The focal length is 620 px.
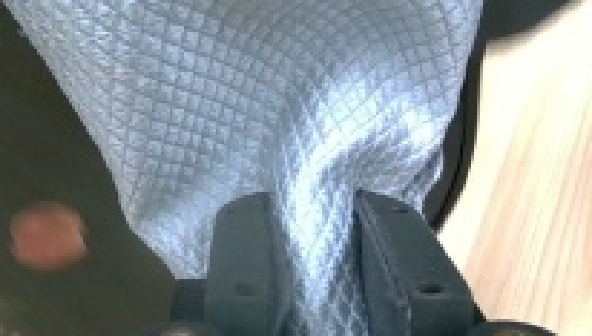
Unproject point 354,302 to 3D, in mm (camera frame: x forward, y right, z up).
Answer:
(86, 8, -19)

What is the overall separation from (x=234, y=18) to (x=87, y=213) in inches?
2.57

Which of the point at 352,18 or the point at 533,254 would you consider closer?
the point at 352,18

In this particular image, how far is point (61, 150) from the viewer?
0.116 metres

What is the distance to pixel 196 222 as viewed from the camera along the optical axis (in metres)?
0.100

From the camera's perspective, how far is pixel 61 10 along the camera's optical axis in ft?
0.256

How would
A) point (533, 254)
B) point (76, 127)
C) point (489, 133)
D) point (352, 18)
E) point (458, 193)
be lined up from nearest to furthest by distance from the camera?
point (352, 18), point (76, 127), point (458, 193), point (533, 254), point (489, 133)

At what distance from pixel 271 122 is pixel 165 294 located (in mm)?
80

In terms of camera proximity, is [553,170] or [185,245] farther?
[553,170]

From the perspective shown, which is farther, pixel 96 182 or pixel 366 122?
pixel 96 182

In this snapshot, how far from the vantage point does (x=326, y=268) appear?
8.7 centimetres

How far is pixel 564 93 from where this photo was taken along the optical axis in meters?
0.260

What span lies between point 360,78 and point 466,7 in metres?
0.017

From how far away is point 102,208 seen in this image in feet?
0.426

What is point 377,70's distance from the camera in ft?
0.306

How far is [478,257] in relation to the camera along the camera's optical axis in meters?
0.218

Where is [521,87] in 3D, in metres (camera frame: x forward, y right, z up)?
(0.261, 0.091, 0.032)

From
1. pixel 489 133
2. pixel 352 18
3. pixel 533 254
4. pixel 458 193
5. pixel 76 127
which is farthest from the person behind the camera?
pixel 489 133

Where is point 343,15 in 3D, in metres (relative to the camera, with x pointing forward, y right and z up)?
(0.088, 0.006, 0.021)

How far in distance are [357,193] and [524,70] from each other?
19.5cm

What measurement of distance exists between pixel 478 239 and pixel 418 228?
144 mm

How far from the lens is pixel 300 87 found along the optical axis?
0.303 ft

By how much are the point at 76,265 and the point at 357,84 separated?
8.5 centimetres
